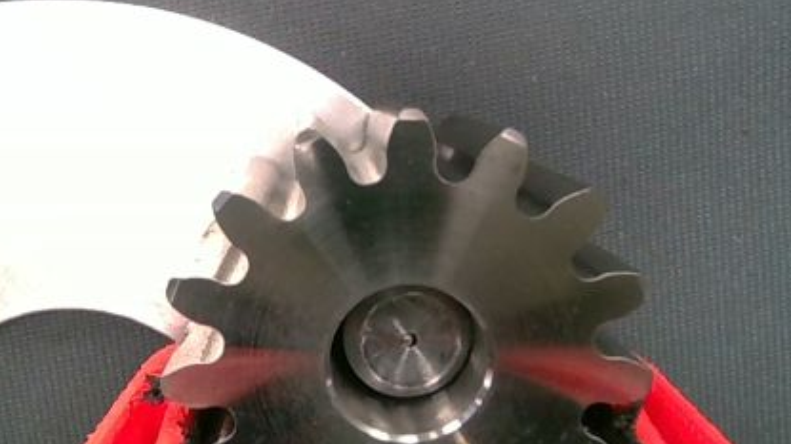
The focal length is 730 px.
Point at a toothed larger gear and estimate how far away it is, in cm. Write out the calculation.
Position in the image: (406, 368)
Endpoints: (221, 435), (603, 253)
Size in pixels = sqrt((603 - 221)^2 + (435 - 253)^2) = 423 px
True size ≈ 4.3 cm
Depth = focal length * true size / size in pixels = 730 * 4.3 / 423 = 7.4 cm
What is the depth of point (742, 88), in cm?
11.3
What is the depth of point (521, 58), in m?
0.11
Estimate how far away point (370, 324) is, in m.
0.07
